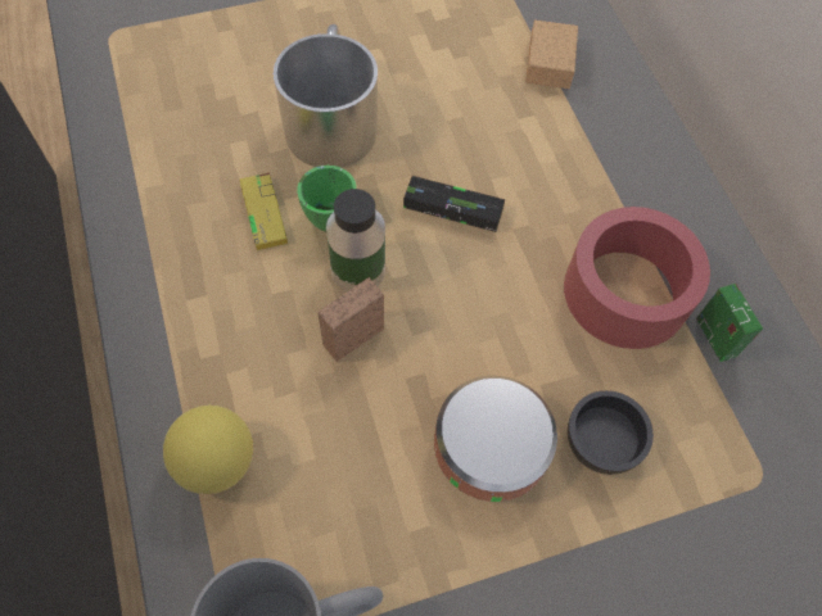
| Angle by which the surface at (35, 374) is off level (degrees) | 90 |
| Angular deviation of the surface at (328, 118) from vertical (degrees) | 0 |
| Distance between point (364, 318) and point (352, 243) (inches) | 2 |
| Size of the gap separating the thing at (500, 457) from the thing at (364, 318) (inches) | 3 |
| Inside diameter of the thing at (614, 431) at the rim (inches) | 2 |
